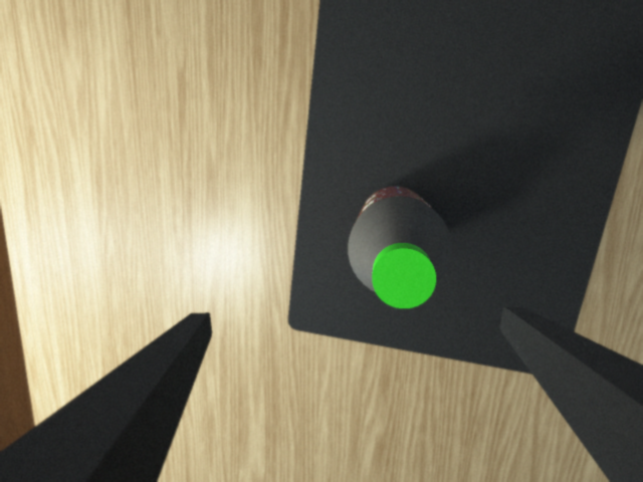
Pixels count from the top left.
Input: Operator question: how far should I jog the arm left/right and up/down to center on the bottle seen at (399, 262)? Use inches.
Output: 1.0 right; 0.1 up
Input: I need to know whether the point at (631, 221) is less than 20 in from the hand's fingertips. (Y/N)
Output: Y
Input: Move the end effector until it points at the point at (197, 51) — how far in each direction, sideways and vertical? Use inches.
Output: 5.2 left; 5.2 up
